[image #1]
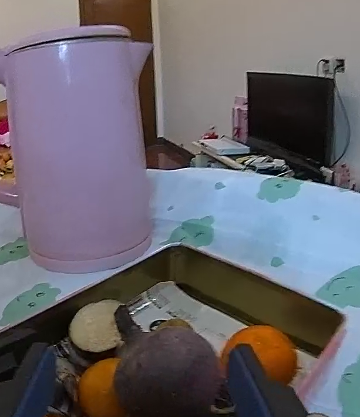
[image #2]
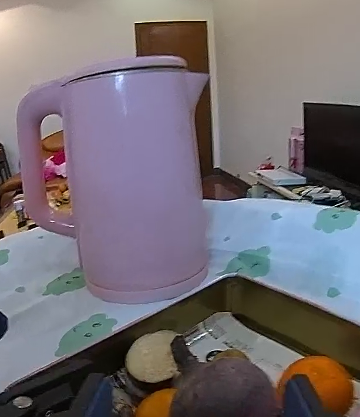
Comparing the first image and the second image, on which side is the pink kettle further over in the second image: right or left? right
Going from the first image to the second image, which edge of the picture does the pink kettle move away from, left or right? left
